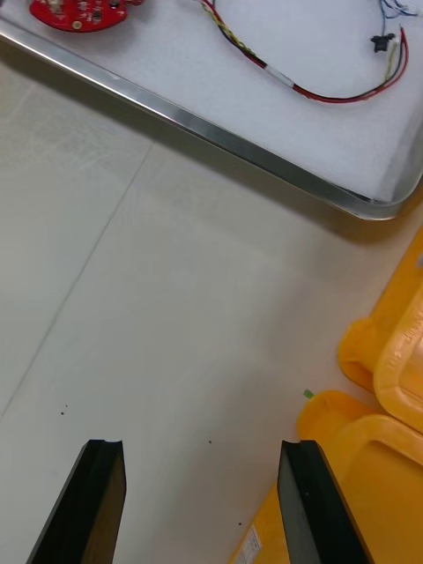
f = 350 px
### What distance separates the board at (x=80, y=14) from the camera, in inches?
~9.0 inches

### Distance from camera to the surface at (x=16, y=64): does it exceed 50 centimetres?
No

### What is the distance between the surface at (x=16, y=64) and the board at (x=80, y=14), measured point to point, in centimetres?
~5.7 centimetres

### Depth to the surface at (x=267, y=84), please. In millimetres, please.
~253 millimetres

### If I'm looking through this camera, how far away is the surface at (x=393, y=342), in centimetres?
~19.5 centimetres

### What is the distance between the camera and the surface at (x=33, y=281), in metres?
~0.242 metres

